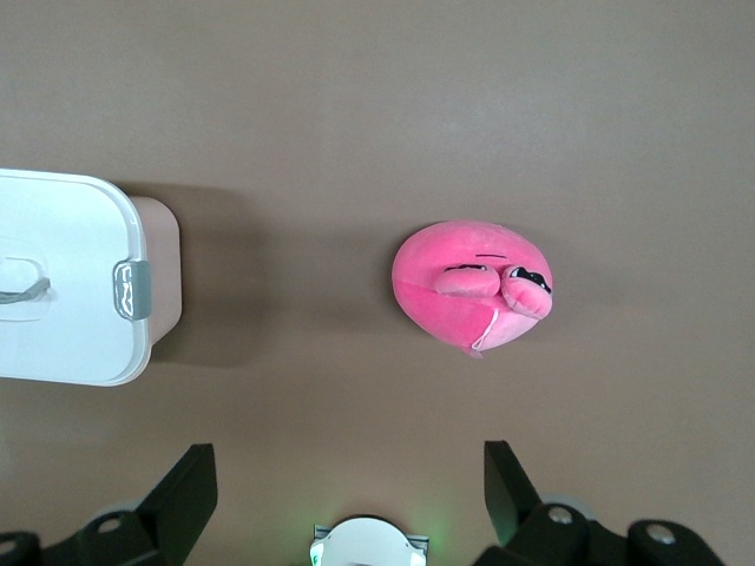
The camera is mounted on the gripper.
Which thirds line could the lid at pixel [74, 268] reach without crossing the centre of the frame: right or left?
Left
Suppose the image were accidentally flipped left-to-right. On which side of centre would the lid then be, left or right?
Right
